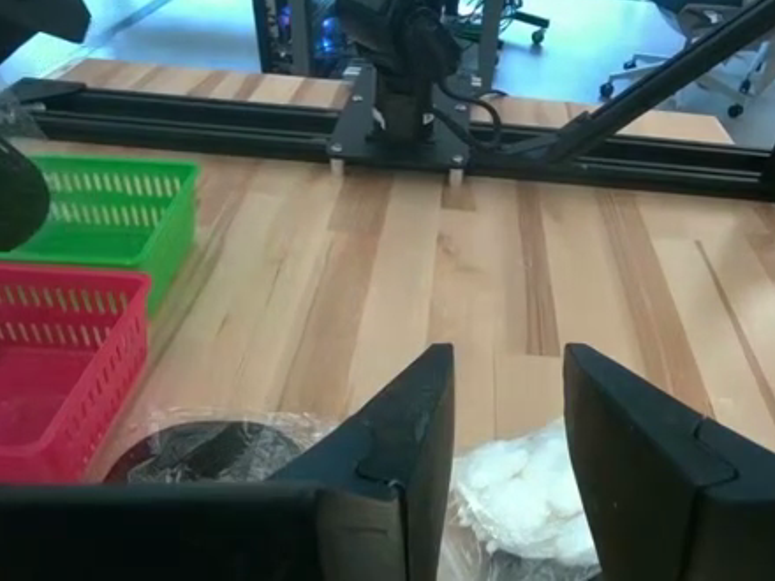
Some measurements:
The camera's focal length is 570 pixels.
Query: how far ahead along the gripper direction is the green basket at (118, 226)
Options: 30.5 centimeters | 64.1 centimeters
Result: 30.5 centimeters
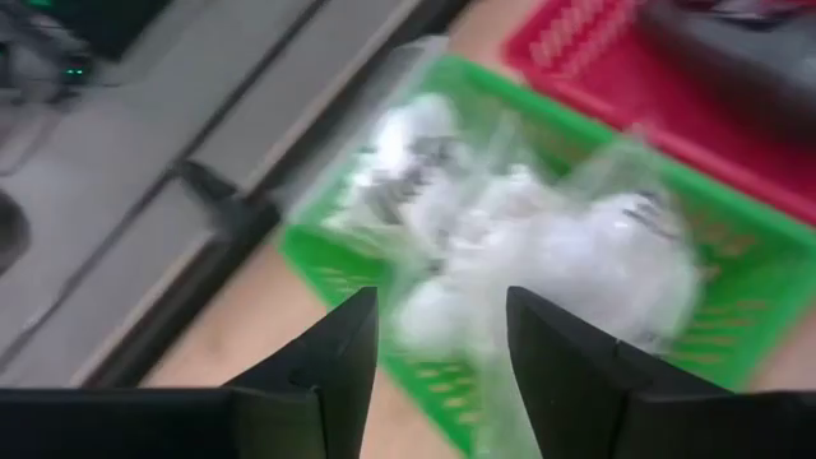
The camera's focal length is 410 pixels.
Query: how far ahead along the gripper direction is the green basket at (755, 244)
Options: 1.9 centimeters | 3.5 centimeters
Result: 1.9 centimeters
